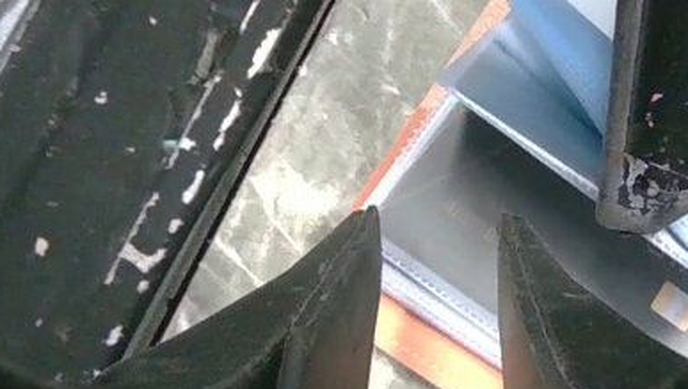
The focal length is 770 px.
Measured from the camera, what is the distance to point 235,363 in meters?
0.082

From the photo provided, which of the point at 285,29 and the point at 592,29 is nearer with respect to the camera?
the point at 592,29

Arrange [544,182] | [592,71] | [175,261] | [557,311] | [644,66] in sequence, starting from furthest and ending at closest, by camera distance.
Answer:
[175,261] → [544,182] → [592,71] → [644,66] → [557,311]

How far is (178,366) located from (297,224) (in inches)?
5.09

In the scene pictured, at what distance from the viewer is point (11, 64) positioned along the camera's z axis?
21.6cm

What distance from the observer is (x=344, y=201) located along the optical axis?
209 millimetres

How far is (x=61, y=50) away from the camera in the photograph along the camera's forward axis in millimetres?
215

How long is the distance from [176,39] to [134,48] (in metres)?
0.011

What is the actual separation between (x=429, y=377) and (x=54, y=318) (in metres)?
0.098

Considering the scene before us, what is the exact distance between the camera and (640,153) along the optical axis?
0.429ft

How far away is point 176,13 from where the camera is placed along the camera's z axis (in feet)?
0.698

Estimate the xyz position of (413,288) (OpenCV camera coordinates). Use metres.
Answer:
(0.018, 0.024, 0.200)

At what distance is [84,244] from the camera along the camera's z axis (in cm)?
21.4

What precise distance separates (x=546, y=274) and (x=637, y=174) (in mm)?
41

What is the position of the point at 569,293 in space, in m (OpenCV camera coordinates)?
(0.030, 0.013, 0.099)

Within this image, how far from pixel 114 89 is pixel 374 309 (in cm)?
10.9

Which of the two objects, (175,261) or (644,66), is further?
(175,261)

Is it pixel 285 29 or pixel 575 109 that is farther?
pixel 285 29

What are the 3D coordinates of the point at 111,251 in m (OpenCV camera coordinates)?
(-0.059, 0.014, 0.214)

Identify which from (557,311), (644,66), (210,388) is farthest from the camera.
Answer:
(644,66)

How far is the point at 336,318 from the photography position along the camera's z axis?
0.343 ft

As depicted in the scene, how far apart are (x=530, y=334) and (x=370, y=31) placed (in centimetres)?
13.7

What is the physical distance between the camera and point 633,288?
0.626 ft
